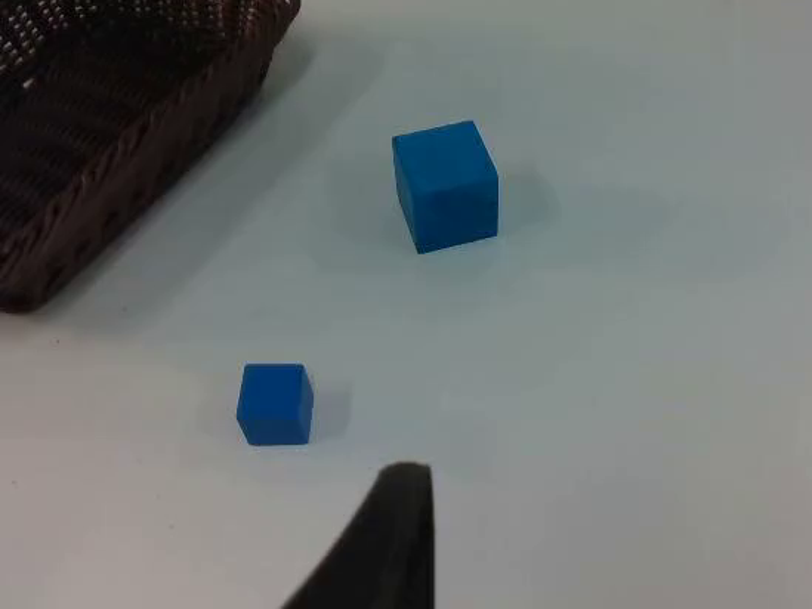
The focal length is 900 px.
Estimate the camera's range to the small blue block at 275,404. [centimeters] about 42.4 cm
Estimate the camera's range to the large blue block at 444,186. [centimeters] about 48.5 cm
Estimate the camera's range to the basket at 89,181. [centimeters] about 46.7 cm
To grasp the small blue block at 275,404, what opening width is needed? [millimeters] about 37 mm
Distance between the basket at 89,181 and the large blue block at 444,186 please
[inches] about 7.2 in
